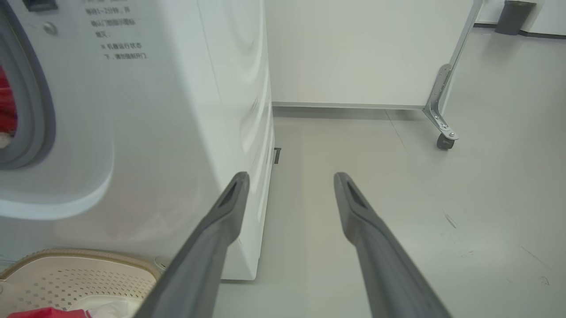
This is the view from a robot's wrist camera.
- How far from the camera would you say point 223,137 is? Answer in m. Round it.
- Somewhere near 0.22 m.
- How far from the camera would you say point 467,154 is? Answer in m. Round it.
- Somewhere near 0.68 m.
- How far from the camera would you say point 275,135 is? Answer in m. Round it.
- Somewhere near 0.79 m.
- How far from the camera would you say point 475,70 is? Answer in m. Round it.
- Somewhere near 1.26 m.
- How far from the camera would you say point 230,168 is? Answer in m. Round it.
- Somewhere near 0.24 m.
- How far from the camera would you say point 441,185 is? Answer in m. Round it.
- Somewhere near 0.59 m.
